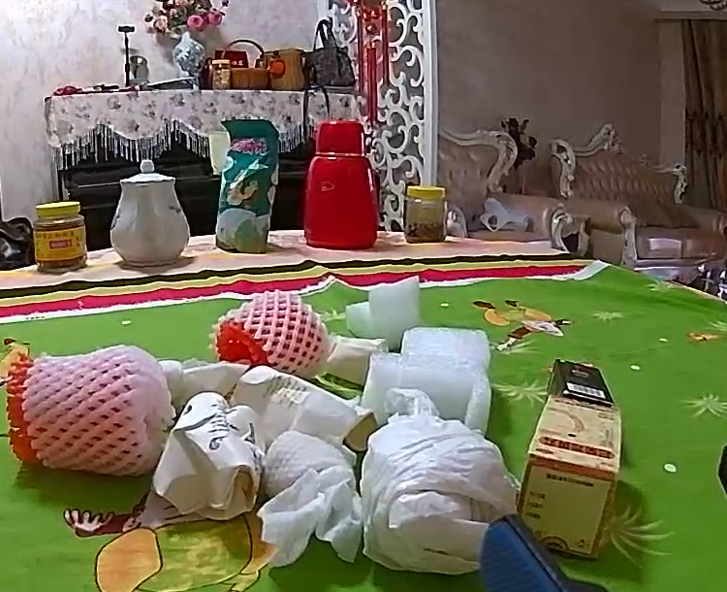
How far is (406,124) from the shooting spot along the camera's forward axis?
2.801m

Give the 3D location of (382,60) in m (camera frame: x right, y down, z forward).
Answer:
(0.134, -1.171, 2.840)

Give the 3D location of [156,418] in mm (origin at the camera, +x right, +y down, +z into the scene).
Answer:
(-118, 70, 324)

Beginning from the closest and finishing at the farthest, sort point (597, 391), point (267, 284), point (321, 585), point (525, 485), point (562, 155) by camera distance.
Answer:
point (321, 585), point (525, 485), point (597, 391), point (267, 284), point (562, 155)

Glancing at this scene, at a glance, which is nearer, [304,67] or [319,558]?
[319,558]

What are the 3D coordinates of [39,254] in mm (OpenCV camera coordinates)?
(-510, -75, 852)

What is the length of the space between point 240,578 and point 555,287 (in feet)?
2.387

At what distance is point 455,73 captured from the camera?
12.397ft

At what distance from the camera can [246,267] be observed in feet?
2.965

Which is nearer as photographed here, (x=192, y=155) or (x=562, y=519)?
(x=562, y=519)

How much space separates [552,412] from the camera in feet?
1.117

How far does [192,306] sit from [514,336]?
14.72 inches

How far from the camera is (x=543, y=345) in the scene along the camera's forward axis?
621 millimetres

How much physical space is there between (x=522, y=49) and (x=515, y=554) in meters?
4.546

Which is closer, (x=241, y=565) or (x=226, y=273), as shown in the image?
(x=241, y=565)

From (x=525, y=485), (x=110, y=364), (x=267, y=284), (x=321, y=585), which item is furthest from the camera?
(x=267, y=284)

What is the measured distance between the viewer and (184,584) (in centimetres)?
24.5

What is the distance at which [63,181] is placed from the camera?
2339mm

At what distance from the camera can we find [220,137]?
8.652ft

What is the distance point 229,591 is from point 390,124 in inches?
111.23

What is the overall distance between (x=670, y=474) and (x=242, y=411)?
29.7 centimetres

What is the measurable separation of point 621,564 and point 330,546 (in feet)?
0.518

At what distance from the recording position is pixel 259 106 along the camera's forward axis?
9.061 feet
